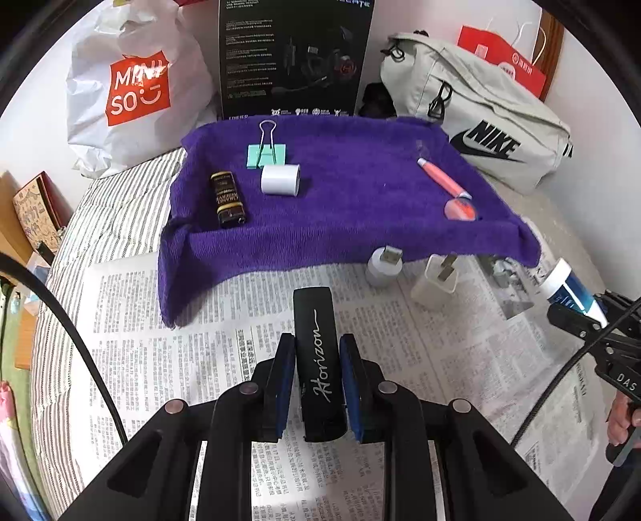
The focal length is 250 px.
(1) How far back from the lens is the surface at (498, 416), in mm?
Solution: Approximately 124 mm.
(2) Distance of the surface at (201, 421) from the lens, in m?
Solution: Approximately 0.063 m.
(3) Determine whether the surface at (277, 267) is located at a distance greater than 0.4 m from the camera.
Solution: No.
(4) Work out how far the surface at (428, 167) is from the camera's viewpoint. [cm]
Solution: Approximately 26.6 cm.
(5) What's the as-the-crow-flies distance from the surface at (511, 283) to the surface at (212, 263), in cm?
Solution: Approximately 27.6 cm.
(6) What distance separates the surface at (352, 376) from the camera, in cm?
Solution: Approximately 8.3 cm.
